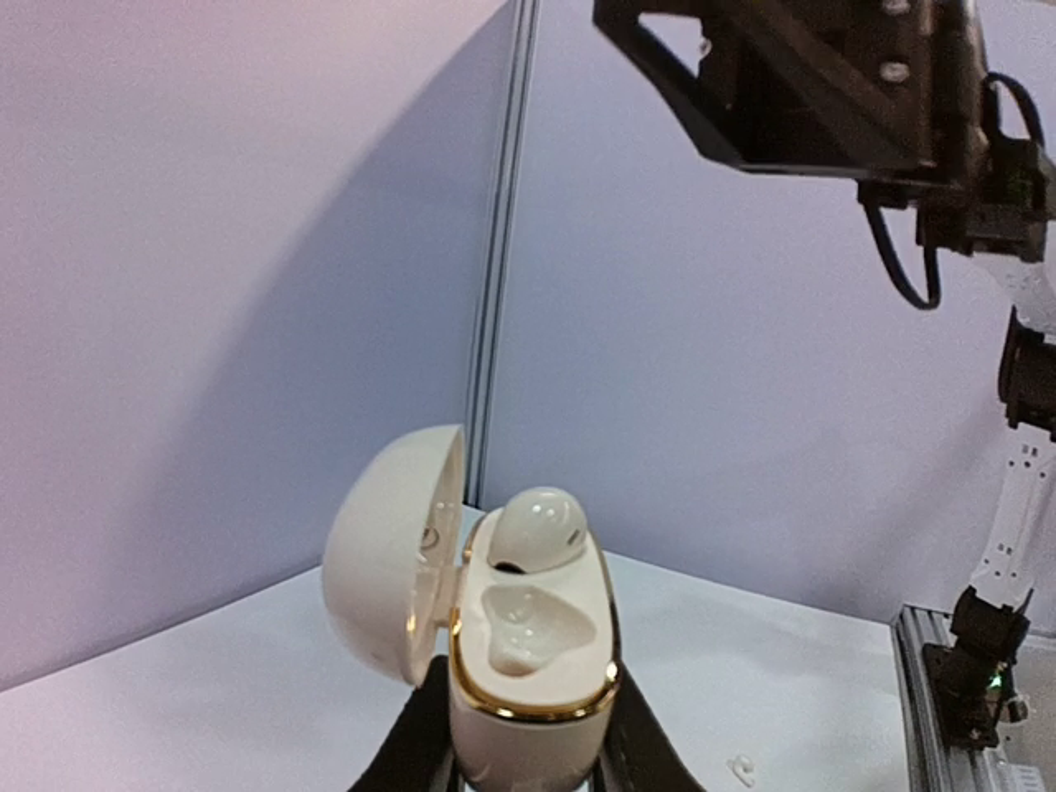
Planning a pinch grasp on the white earbud at x=540, y=532: how wide is it (inches)?
=> 0.6 in.
How long would a straight line from the white earbud at x=540, y=532 to the hinged lid at x=393, y=535 be (inches)?
=> 0.9 in.
What depth does the camera see the hinged lid at (inches)?
=> 2.9 in.
